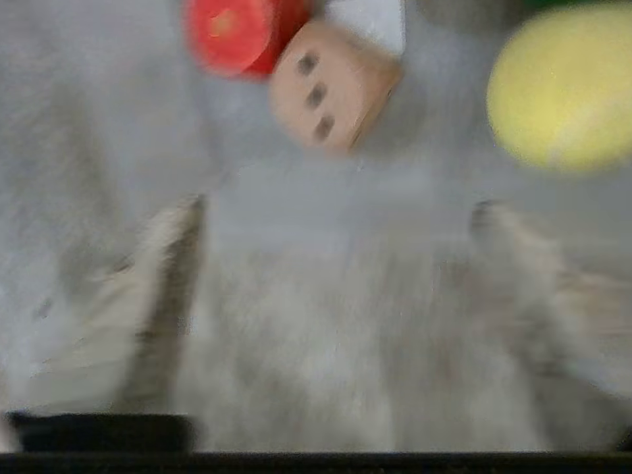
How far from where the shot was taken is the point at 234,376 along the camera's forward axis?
39.7 centimetres

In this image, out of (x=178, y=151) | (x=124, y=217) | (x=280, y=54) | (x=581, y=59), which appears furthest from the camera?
(x=124, y=217)

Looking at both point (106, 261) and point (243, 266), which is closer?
point (243, 266)

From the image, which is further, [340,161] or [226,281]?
[226,281]

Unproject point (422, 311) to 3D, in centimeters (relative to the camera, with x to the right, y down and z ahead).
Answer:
(7.1, 5.1, 28.8)

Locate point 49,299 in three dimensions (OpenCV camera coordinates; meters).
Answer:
(-0.306, 0.072, 0.475)

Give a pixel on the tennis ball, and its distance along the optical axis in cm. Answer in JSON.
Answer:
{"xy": [583, 86], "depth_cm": 15.1}

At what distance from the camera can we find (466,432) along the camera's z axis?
31.7 cm

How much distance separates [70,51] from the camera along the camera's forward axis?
1.027ft

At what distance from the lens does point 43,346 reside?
0.530 metres

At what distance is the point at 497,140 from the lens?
0.226m

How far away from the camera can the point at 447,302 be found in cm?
27.8

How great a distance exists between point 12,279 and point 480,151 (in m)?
0.527

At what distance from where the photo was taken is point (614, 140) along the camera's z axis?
0.520 ft

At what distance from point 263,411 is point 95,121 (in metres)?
0.296

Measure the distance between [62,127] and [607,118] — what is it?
0.377 meters

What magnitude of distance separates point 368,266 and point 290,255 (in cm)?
5.9

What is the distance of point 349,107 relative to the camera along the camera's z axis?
19.8cm
